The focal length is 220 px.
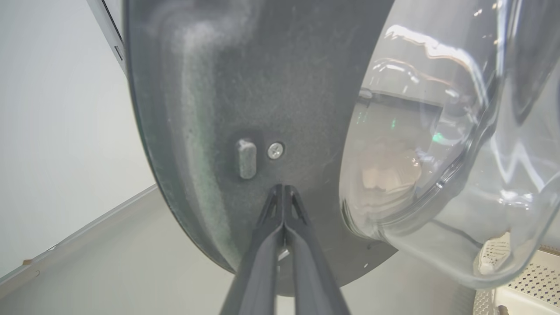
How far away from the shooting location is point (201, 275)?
17.79 inches

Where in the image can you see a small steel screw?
(275, 150)
